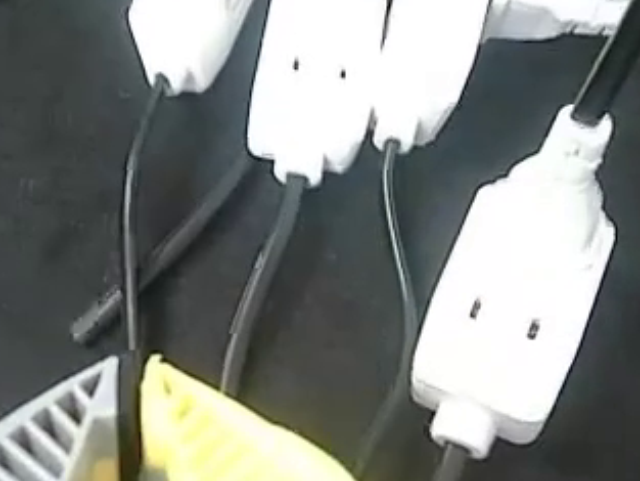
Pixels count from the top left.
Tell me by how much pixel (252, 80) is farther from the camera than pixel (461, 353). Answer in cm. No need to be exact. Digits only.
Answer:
6
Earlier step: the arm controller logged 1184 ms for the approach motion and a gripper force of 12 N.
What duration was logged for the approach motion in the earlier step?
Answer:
The approach motion was logged at 1184 ms.
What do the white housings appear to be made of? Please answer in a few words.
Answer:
Hard, smooth plastic
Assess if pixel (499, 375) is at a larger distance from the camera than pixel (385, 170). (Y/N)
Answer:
N
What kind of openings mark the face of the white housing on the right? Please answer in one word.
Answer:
Slots
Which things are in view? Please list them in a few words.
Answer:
White housings, dark cables, grey and yellow gripper fingers
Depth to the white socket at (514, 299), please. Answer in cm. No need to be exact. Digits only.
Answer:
20
